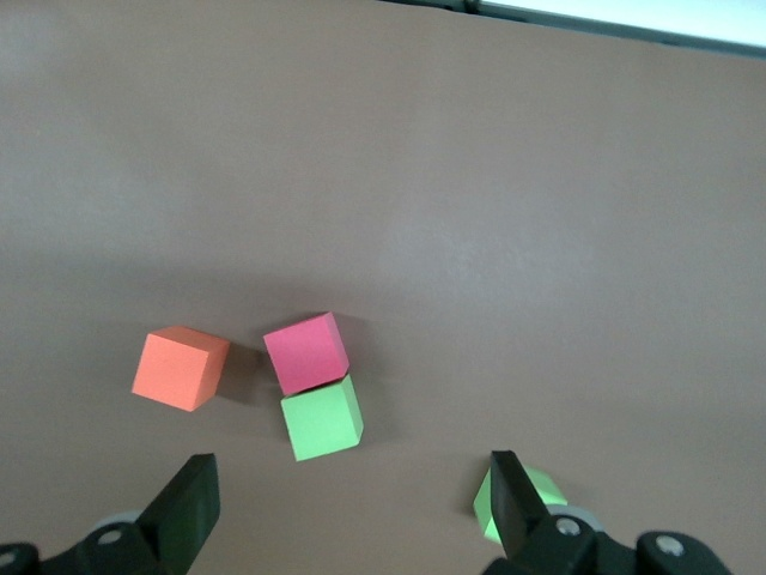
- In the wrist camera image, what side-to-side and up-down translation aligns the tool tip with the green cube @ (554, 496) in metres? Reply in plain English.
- Adjust 0.171 m right and 0.164 m down.
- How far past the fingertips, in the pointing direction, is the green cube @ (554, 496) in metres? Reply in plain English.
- Looks like 0.248 m.
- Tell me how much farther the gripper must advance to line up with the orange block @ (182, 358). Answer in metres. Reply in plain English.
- About 0.260 m.
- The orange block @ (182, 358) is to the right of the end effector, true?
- no
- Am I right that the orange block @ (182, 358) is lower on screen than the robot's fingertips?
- No.
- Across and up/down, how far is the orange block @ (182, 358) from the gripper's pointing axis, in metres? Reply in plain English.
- Go 0.174 m left and 0.034 m down.
